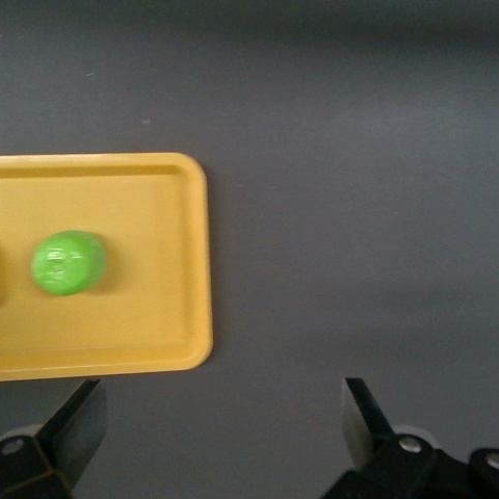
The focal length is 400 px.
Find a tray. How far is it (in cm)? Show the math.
Pixel: (141, 321)
Endpoints: (54, 156), (63, 376)
Apparent span = sqrt((63 - 54)^2 + (376 - 156)^2) = 220 px
Actual span ≈ 26.5 cm
Distance from the camera = focal length * actual span / apparent span = 400 * 26.5 / 220 = 48.2 cm
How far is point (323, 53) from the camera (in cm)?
48.9
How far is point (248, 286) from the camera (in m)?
0.522
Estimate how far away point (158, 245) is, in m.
0.502
